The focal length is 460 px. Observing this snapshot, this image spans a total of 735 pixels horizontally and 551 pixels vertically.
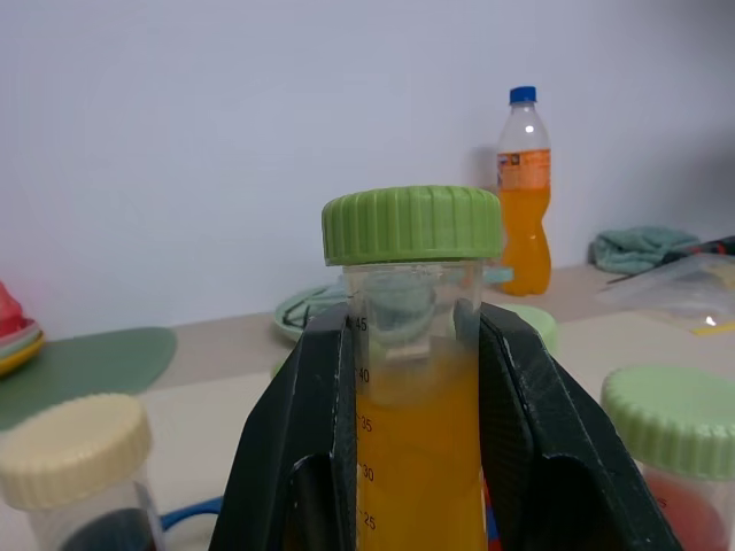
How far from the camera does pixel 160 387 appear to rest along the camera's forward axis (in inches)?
16.61

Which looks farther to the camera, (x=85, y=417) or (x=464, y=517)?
(x=85, y=417)

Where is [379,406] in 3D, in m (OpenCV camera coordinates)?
(0.002, 0.025, 0.086)

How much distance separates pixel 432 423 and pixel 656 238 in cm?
70.7

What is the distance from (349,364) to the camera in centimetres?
8.2

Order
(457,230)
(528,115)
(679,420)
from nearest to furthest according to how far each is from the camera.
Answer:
(457,230)
(679,420)
(528,115)

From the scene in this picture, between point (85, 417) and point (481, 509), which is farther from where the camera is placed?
point (85, 417)

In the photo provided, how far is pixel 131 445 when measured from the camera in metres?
0.127

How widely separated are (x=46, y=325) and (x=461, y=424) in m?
0.630

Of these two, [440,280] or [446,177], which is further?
[446,177]

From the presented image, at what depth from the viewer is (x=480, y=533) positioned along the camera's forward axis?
0.302ft

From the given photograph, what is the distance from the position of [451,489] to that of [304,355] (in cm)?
3.9

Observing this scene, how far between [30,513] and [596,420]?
13.4 cm

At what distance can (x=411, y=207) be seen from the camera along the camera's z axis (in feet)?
0.246

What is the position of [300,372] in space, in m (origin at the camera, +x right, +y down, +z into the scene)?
(-0.011, 0.015, 0.072)

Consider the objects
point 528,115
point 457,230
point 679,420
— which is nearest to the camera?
point 457,230

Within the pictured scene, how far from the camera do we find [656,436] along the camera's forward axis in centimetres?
11.2

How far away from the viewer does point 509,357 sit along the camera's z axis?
0.072m

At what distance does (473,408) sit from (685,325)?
47.0 cm

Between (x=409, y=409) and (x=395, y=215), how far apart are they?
3.5 cm

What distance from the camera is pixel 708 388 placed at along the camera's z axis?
0.122 m

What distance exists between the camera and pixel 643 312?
0.491 meters

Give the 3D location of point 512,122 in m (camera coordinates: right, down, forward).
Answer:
(0.180, -0.192, 0.563)
